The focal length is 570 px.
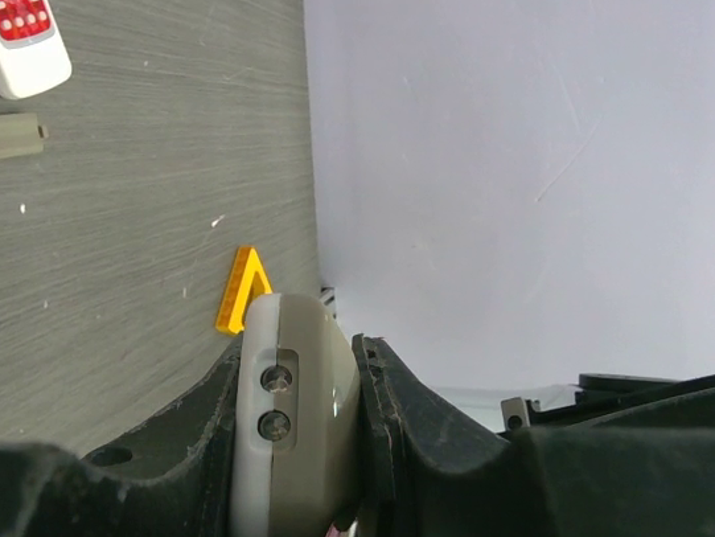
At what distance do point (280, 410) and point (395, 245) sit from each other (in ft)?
2.507

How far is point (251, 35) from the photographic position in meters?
0.626

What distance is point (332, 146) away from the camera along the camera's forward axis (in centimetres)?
83.8

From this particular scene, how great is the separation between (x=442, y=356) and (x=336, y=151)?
0.346 meters

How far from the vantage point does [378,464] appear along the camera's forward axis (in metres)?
0.084

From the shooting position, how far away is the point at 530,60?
29.69 inches

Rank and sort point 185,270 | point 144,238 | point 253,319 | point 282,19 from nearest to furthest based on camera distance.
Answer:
point 253,319 → point 144,238 → point 185,270 → point 282,19

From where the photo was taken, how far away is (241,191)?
0.609 meters

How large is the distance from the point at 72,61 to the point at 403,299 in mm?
591

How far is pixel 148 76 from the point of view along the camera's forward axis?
44.9 centimetres

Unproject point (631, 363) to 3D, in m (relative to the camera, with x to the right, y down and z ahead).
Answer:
(0.377, 0.131, 0.809)

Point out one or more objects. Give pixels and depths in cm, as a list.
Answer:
- red-and-white remote (4,19): 30.1 cm

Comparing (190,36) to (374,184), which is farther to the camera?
(374,184)

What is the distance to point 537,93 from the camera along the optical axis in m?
0.760

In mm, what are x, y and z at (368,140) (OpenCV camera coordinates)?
(14, -184, 825)

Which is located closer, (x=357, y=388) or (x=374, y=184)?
(x=357, y=388)

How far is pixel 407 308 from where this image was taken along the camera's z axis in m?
0.870

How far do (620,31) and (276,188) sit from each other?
1.539 feet
